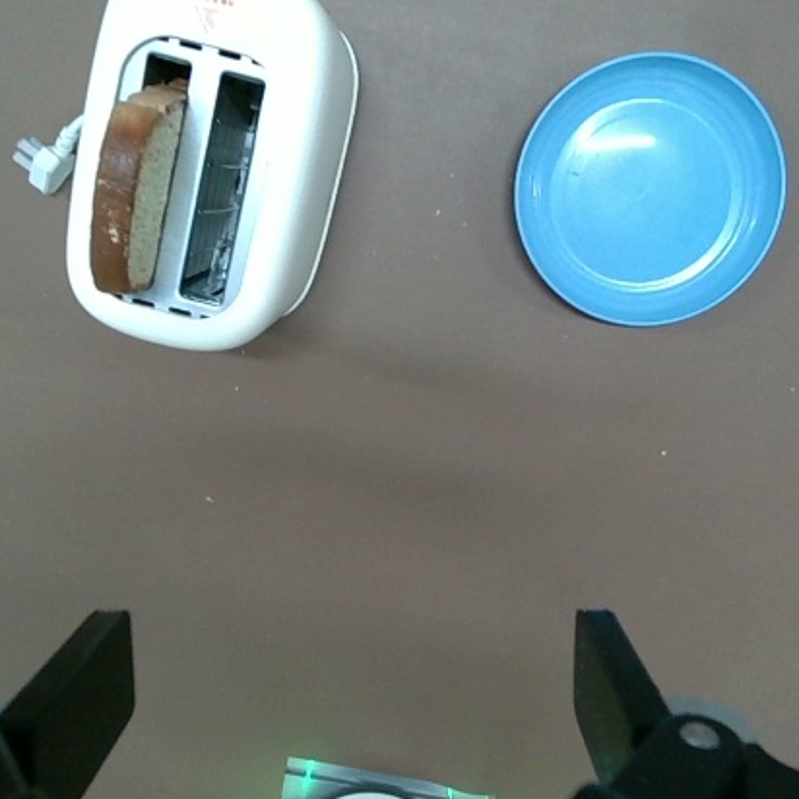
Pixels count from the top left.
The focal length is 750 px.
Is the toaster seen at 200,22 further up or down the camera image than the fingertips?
In the camera image, the toaster seen at 200,22 appears further up.
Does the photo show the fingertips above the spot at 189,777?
Yes.
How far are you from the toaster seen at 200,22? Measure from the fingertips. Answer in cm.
Right now, the toaster seen at 200,22 is 34.6 centimeters from the gripper tips.
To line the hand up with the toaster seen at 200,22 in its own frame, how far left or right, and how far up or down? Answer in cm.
The alignment correction needed for the toaster seen at 200,22 in the gripper frame is 9.9 centimeters to the left and 21.2 centimeters up.
